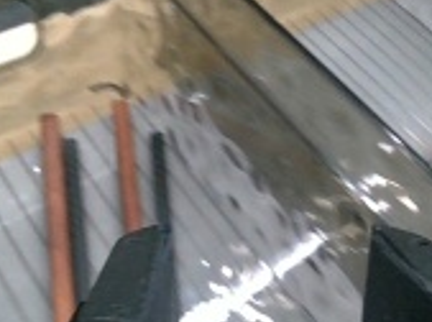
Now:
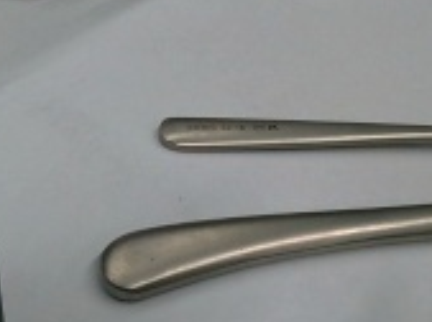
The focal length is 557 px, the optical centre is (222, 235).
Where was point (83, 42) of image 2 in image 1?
out of view
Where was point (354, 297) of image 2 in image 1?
out of view
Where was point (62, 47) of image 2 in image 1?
out of view
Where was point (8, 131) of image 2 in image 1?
out of view
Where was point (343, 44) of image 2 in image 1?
out of view
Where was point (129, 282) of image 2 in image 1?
out of view
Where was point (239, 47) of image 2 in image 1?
out of view
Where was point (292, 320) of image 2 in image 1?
out of view
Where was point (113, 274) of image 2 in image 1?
out of view
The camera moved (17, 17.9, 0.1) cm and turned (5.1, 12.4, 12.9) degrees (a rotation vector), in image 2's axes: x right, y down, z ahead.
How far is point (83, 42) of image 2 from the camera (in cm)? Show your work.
Same point in image 1: out of view, so can't triangulate
Estimated depth ≈ 20.0 cm
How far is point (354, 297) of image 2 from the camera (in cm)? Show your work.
Same point in image 1: out of view, so can't triangulate
Estimated depth ≈ 15.3 cm
